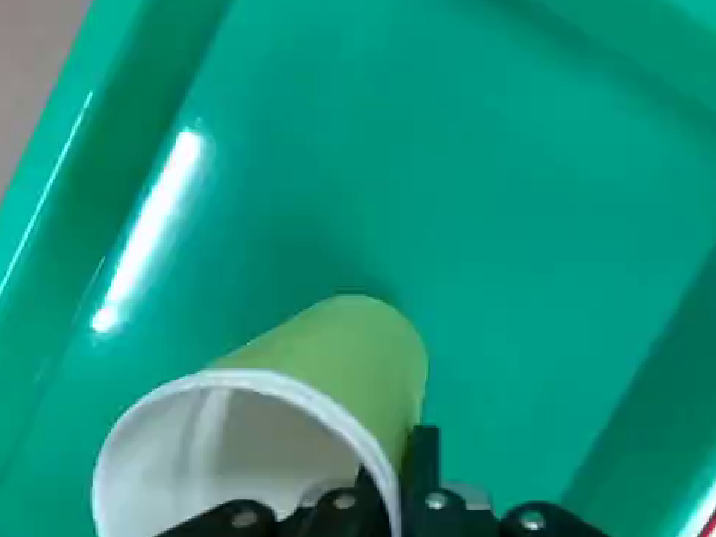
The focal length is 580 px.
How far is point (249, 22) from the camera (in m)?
0.20
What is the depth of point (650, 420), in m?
0.21
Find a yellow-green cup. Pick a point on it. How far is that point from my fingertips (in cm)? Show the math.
Where the fingertips would meet: at (408, 456), depth ≈ 15.6 cm
Yellow-green cup: at (315, 401), depth ≈ 11.2 cm
Forward = object depth − fingertip depth = 11.2 − 15.6 = -4.4 cm
Right of the fingertips ≈ -1.6 cm
Down from the fingertips ≈ -2.5 cm
Distance = √(forward² + right² + down²) = √((-4.4)² + (-1.6)² + (-2.5)²) = 5.3 cm
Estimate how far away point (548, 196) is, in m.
0.21
